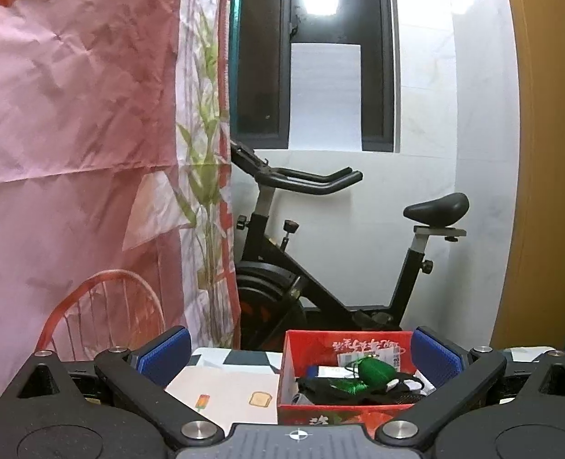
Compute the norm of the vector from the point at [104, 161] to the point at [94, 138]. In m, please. 0.039
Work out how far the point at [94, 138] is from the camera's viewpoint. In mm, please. 392
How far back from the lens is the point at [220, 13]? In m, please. 0.841
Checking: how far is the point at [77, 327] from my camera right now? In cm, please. 36.1
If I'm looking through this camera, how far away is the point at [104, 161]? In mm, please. 420
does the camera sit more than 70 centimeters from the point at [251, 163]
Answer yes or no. Yes
